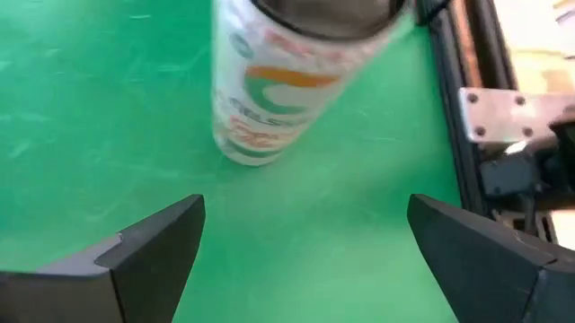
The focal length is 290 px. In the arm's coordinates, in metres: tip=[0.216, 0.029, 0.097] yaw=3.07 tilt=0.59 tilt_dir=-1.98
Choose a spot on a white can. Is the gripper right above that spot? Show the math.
White can: at (287, 76)
Where the gripper would land: (269, 215)
Gap right in the image ~ -0.014 m, after correcting for the viewing angle (in raw pixels, the point is right of the landing spot)
Gap up in the image ~ 0.045 m
Image right, in the arm's axes = (cos(yaw), sin(yaw)) = (cos(3.07), sin(3.07)) = (-0.997, 0.072)
Image up, in the arm's axes = (-sin(yaw), cos(yaw)) = (-0.072, -0.997)
Move = gap right * image right + gap up * image up = -0.014 * (-0.997, 0.072) + 0.045 * (-0.072, -0.997) = (0.011, -0.046) m
New position = tip + move = (0.216, 0.029) + (0.011, -0.046) = (0.227, -0.017) m
Length of the move = sqrt(0.011**2 + (-0.046)**2) = 0.047 m
Lined up (within 0.02 m)? 0.047 >= 0.02, so no
